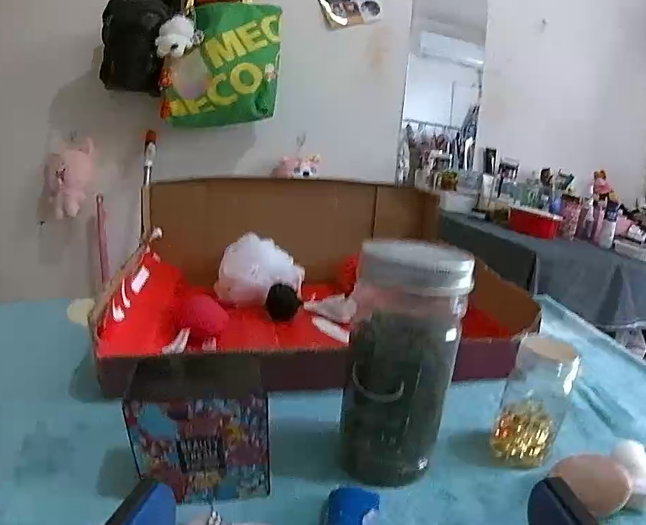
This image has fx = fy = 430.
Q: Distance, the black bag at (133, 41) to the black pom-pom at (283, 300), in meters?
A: 1.029
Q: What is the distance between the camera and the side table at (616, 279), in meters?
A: 0.924
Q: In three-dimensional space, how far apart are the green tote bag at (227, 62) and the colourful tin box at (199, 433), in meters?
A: 1.132
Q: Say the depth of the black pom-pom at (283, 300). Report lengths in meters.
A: 0.419
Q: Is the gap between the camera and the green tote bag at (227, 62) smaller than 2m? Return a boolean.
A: true
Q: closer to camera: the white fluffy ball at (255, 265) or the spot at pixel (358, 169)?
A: white fluffy ball at (255, 265)
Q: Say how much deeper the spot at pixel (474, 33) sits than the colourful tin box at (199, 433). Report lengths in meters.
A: 1.199
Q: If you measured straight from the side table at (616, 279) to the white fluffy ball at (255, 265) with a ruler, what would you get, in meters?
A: 0.945
